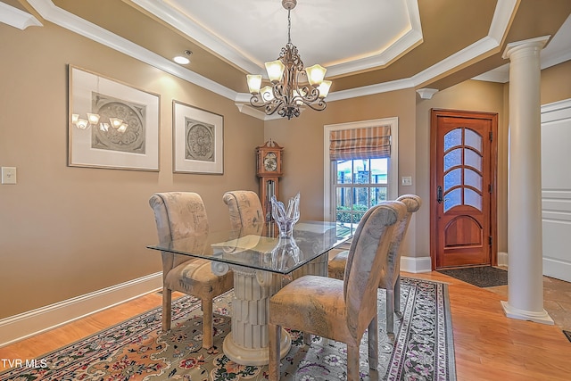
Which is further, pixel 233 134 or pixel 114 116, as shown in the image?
pixel 233 134

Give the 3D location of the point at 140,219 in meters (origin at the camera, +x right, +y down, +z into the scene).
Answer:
(-1.47, 0.29, 2.77)

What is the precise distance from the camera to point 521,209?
7.61ft

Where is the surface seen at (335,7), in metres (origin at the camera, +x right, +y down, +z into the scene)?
(0.42, -1.55, 2.32)

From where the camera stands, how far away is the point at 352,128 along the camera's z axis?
3887 mm

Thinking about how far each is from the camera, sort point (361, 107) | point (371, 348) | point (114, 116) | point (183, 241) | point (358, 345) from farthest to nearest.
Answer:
point (361, 107) → point (114, 116) → point (183, 241) → point (371, 348) → point (358, 345)

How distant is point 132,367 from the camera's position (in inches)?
65.3

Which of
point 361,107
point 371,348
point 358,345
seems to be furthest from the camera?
point 361,107

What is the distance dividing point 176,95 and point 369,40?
219 cm

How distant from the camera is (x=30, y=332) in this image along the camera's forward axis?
6.59ft

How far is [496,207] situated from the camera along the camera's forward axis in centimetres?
378

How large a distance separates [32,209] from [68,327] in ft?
3.16

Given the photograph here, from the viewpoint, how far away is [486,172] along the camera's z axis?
3762mm

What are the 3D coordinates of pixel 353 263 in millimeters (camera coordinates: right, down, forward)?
(324, 347, 1299)

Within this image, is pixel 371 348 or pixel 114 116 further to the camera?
pixel 114 116

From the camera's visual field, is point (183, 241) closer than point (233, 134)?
Yes

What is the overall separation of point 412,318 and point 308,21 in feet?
9.06

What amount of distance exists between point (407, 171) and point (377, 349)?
2438 mm

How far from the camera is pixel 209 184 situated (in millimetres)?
3574

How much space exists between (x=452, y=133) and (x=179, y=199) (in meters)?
3.57

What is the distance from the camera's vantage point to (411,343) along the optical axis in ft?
6.26

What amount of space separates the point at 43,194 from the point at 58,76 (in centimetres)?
94

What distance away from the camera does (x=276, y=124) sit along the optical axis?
450cm
